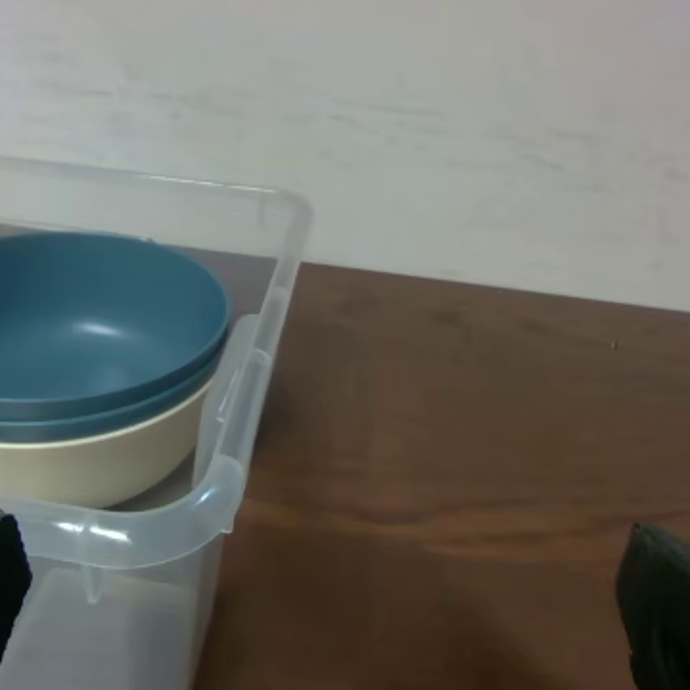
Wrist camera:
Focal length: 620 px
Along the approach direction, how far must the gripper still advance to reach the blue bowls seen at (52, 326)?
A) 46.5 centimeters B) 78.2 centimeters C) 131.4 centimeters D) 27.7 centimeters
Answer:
D
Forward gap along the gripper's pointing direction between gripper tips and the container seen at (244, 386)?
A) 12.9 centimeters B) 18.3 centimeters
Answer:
A
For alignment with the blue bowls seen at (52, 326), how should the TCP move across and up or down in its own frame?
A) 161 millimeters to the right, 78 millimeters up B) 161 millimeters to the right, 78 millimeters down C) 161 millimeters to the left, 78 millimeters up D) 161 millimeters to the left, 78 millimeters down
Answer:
D
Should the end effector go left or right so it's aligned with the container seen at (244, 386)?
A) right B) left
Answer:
B
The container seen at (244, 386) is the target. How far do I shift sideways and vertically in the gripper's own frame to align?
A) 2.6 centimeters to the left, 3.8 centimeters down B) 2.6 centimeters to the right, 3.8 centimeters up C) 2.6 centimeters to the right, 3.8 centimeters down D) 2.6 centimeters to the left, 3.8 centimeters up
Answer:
A
